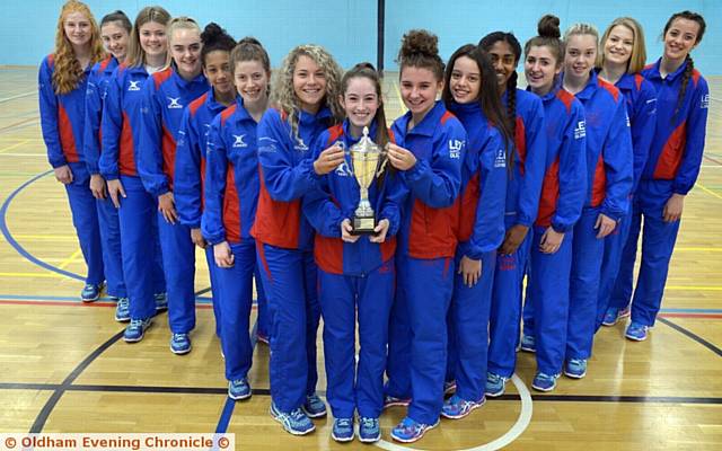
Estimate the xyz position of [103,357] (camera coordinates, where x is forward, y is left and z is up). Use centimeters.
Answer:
(360, 150, -77)

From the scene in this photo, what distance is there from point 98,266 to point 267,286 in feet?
6.94

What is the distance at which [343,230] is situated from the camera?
250cm

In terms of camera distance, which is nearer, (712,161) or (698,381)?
(698,381)

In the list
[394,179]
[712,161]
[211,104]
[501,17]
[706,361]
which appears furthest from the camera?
[501,17]

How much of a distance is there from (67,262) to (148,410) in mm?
2454

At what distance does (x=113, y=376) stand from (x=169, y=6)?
1612 cm

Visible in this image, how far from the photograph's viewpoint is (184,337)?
371 cm

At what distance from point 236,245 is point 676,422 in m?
2.34

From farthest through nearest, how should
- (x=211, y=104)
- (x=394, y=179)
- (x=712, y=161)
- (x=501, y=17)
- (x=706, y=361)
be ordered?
(x=501, y=17) > (x=712, y=161) > (x=706, y=361) > (x=211, y=104) > (x=394, y=179)

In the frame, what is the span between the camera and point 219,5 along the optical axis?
17.5m

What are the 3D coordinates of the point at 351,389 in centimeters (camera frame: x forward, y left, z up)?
(288, 4, -76)

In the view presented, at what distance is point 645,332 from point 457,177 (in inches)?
85.0

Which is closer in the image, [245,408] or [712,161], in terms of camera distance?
[245,408]

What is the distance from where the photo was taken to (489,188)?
2695 mm

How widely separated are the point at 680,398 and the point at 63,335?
11.8ft

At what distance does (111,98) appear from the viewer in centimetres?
359

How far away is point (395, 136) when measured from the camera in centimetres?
265

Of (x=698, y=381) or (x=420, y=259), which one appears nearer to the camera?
(x=420, y=259)

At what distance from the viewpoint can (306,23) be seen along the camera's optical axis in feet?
57.8

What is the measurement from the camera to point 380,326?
2.77m

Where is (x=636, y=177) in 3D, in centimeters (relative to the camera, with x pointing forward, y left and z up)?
(360, -160, 28)

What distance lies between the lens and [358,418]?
9.98ft
